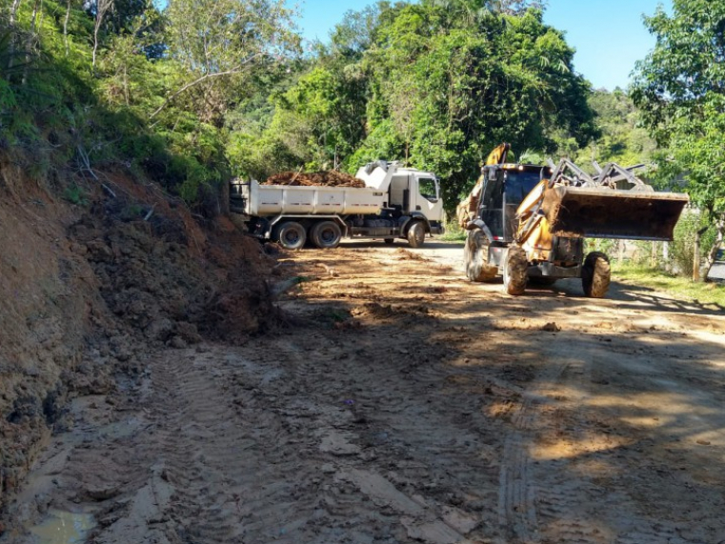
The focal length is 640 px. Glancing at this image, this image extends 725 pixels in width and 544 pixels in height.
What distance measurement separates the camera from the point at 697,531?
3483 mm

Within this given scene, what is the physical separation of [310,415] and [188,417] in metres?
0.93

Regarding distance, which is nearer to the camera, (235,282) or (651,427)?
(651,427)

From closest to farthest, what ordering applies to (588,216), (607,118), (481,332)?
1. (481,332)
2. (588,216)
3. (607,118)

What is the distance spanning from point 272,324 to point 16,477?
434cm

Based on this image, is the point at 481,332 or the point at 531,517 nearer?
the point at 531,517

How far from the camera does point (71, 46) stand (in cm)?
1248

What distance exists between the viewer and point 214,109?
63.6ft

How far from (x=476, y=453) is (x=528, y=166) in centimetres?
927

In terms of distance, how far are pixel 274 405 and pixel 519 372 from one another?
2606mm

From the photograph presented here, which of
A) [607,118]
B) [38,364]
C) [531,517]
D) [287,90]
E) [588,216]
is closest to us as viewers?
[531,517]

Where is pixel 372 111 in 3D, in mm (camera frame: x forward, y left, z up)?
(31082, -519, 7841)

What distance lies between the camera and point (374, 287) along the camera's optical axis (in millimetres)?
12270

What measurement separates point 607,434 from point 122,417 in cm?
364

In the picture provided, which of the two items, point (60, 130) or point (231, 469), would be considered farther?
point (60, 130)

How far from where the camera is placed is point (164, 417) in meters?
4.99

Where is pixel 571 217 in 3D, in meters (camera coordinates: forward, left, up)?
(10.25, -3.37, 0.88)

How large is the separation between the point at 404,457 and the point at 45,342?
9.62ft

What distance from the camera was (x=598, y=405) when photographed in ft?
18.3

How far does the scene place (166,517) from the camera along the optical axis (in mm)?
3532

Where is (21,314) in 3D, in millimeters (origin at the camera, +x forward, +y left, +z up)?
(5047, 2620, -324)

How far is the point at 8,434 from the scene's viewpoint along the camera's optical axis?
388 cm

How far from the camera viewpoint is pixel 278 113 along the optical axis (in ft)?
116
